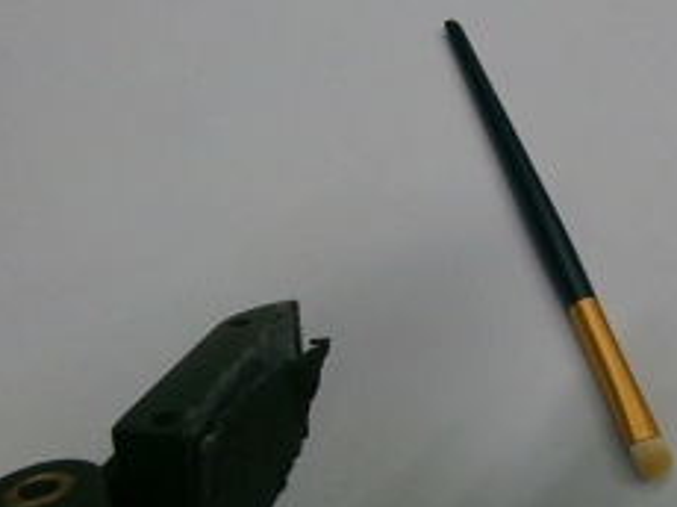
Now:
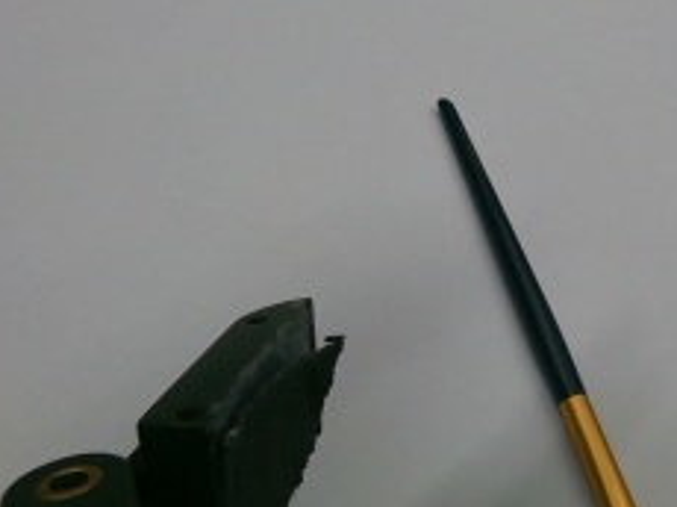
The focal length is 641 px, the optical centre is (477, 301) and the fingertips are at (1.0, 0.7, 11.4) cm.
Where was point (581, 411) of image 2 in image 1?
[591, 313]
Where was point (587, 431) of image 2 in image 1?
[597, 333]
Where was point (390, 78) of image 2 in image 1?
[398, 4]
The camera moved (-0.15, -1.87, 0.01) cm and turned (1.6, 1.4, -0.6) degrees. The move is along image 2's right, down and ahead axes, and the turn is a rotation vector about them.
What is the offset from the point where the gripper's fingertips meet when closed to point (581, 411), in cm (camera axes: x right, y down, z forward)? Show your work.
Same point in image 1: (591, 313)
Lens distortion: small
Corrected for the turn = (591, 313) rotated by (-1.6, -1.4, 0.6) degrees = (575, 332)
Shift in y = 332 - 411 = -79 px
Pixels from centre = 332 - 301 = 31 px
Depth = (focal length * move down - pixels from centre * move ahead) / shift = (641 * (-1.87) - 31 * 0.01) / (-79) = (-1198.67 - 0.31) / (-79) = -1198.98 / (-79) = 15.2 cm
Right of the camera = (x - centre x) * depth / focal length = (581 - 477) * 15.2 / 641 = 2.5 cm
Down from the camera = (y - centre y) * depth / focal length = (411 - 301) * 15.2 / 641 = 2.6 cm
Offset = (right, down, depth) - fingertips = (2.5, 2.6, 15.2) - (1.0, 0.7, 11.4) = (1.5, 1.9, 3.8) cm
Between the fingers? no
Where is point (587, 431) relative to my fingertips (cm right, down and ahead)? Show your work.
Same point in image 1: (597, 333)
Lens distortion: small
Corrected for the turn = (597, 333) rotated by (-1.6, -1.4, 0.6) degrees = (581, 352)
Shift in y = 352 - 431 = -79 px
Pixels from centre = 352 - 301 = 51 px
Depth = (focal length * move down - pixels from centre * move ahead) / shift = (641 * (-1.87) - 51 * 0.01) / (-79) = (-1198.67 - 0.51) / (-79) = -1199.18 / (-79) = 15.2 cm
Right of the camera = (x - centre x) * depth / focal length = (587 - 477) * 15.2 / 641 = 2.6 cm
Down from the camera = (y - centre y) * depth / focal length = (431 - 301) * 15.2 / 641 = 3.1 cm
Offset = (right, down, depth) - fingertips = (2.6, 3.1, 15.2) - (1.0, 0.7, 11.4) = (1.6, 2.4, 3.8) cm
Between the fingers? no
